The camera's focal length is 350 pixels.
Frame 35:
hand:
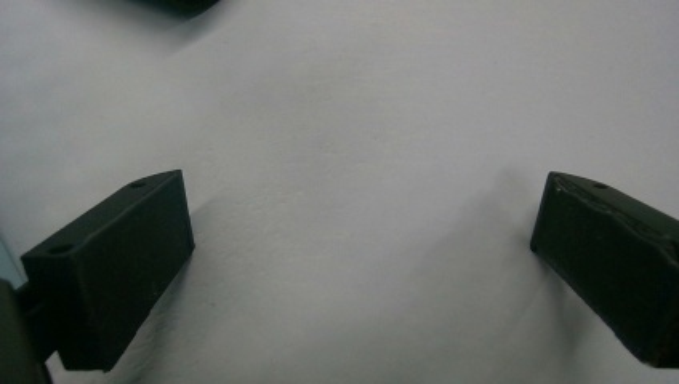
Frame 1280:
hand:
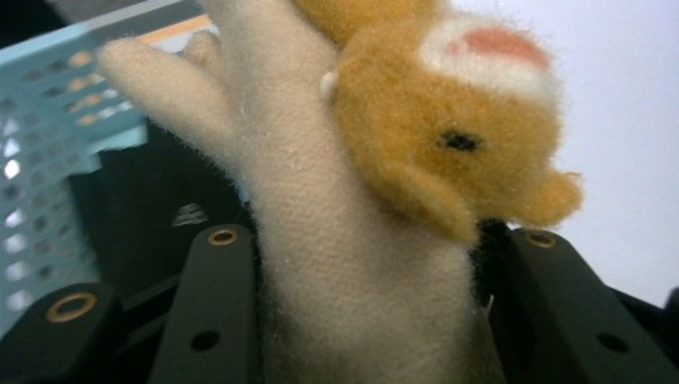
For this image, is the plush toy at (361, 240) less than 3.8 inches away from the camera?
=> yes
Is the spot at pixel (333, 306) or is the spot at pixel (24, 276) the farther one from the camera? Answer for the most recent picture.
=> spot at pixel (24, 276)
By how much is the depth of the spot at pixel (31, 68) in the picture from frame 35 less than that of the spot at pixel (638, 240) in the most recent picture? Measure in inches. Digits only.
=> 4.5
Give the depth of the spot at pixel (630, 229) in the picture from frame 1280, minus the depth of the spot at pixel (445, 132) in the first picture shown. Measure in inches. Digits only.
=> 4.9
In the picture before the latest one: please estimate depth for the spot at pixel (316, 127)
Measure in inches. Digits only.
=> 4.4
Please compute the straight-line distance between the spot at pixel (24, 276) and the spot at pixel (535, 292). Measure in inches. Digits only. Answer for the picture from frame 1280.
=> 9.0
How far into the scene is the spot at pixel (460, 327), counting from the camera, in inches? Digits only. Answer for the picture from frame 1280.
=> 2.8
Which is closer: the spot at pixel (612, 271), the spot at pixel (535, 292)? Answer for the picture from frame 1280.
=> spot at pixel (535, 292)
